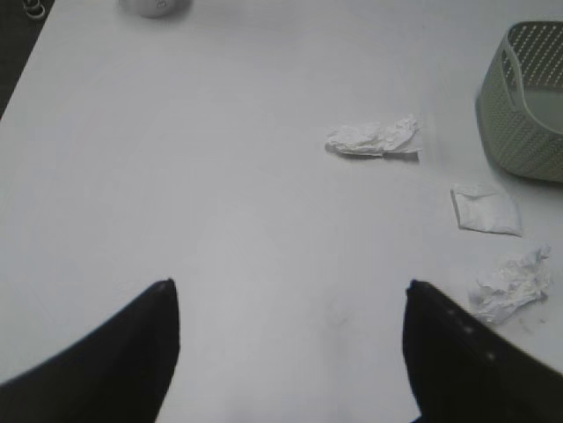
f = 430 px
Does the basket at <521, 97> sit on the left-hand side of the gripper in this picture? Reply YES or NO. NO
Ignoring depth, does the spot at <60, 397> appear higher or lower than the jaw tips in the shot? The spot at <60, 397> is lower in the shot.
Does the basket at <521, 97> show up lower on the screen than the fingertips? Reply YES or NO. NO.
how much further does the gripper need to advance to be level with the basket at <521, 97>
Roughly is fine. About 0.31 meters, forward only.
